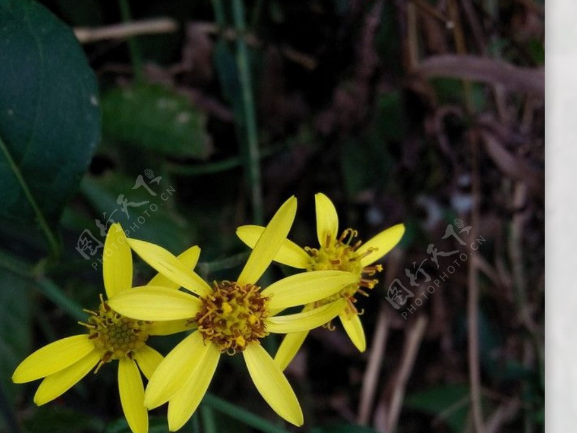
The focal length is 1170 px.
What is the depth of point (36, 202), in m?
0.182
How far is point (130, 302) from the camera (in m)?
0.155
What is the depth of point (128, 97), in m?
0.218
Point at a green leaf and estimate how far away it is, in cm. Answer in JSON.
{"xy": [13, 99], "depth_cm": 18.0}
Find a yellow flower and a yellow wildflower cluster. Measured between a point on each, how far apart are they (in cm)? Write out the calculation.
Yellow flower: pixel (228, 321), depth ≈ 16.3 cm
Yellow wildflower cluster: pixel (213, 317), depth ≈ 16.3 cm
Difference across the image ≈ 0.2 cm
Depth difference = 16.3 − 16.3 = 0.0 cm
Total distance = √(difference across the image² + depth difference²) = √(0.2² + 0.0²) = 0.2 cm
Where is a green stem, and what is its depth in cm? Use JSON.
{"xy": [244, 59], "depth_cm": 21.9}
